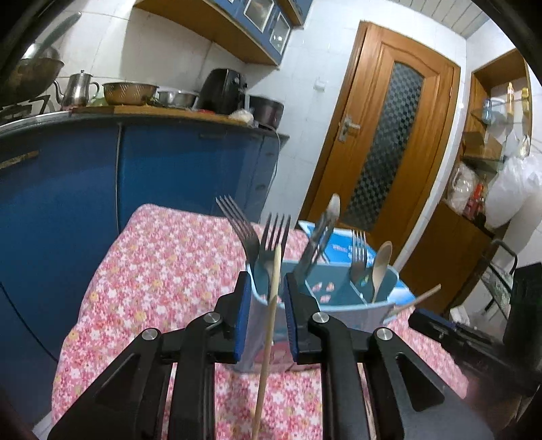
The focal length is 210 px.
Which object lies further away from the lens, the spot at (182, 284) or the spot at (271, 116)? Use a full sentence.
Of the spot at (182, 284) and the spot at (271, 116), the camera is farther from the spot at (271, 116).

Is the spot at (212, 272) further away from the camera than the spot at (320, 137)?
no

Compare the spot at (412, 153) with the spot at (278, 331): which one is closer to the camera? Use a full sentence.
Depth-wise, of the spot at (412, 153) and the spot at (278, 331), the nearer is the spot at (278, 331).

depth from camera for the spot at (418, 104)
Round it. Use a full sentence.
Measured from the camera, the spot at (418, 104) is 98 cm away.

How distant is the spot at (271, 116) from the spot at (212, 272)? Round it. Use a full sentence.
The actual distance between the spot at (212, 272) and the spot at (271, 116) is close to 121 cm.

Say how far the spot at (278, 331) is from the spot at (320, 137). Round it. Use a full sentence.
Measured in 3D, the distance from the spot at (278, 331) to the spot at (320, 137) is 146 cm.

